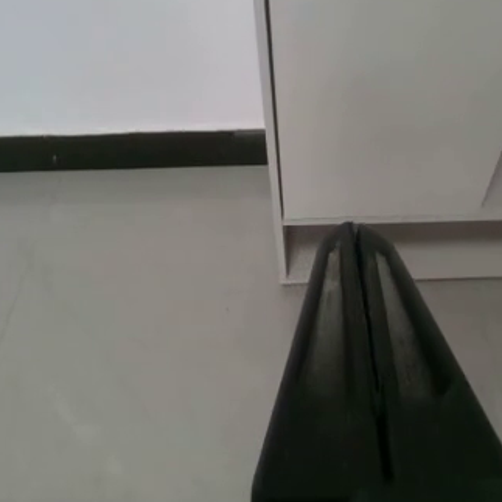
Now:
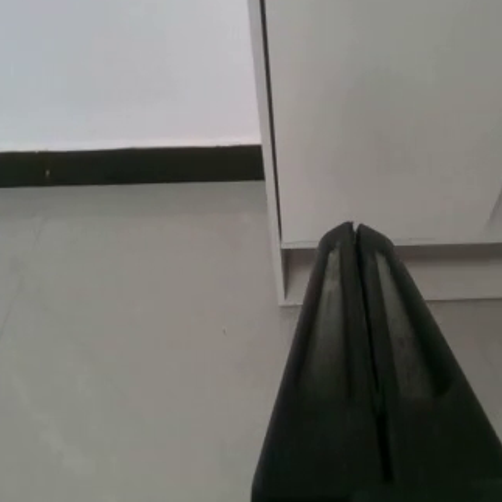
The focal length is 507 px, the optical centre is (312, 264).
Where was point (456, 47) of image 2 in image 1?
[450, 24]
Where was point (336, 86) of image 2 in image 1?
[335, 62]
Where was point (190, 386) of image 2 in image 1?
[194, 361]
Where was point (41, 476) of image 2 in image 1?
[51, 446]
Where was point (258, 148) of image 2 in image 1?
[262, 133]
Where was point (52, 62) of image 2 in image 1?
[58, 48]
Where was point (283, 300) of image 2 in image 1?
[285, 278]
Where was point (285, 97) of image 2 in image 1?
[286, 73]
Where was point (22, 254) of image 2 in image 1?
[30, 236]
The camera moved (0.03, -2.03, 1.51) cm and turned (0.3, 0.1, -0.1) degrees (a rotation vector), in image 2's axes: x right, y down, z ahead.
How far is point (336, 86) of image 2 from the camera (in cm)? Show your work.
Same point in image 1: (335, 62)
Lens distortion: small
Without the rotation = (335, 62) rotated by (-0.3, -0.1, 0.1) degrees = (334, 65)
Parallax in y = 65 − 86 = -21 px
Pixels from centre = 65 − 264 = -199 px
Depth = (focal length × move down − pixels from centre × move ahead) ÷ parallax = (507 × (-2.03) − (-199) × 1.51) ÷ (-21) = (-1029.21 − (-300.49)) ÷ (-21) = -728.72 ÷ (-21) = 34.7 cm
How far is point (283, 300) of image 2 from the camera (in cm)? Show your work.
Same point in image 1: (285, 278)
Lens distortion: small
Without the rotation = (285, 278) rotated by (-0.3, -0.1, 0.1) degrees = (284, 281)
Parallax in y = 281 − 300 = -19 px
Pixels from centre = 281 − 264 = 17 px
Depth = (focal length × move down − pixels from centre × move ahead) ÷ parallax = (507 × (-2.03) − 17 × 1.51) ÷ (-19) = (-1029.21 − 25.67) ÷ (-19) = -1054.88 ÷ (-19) = 55.5 cm
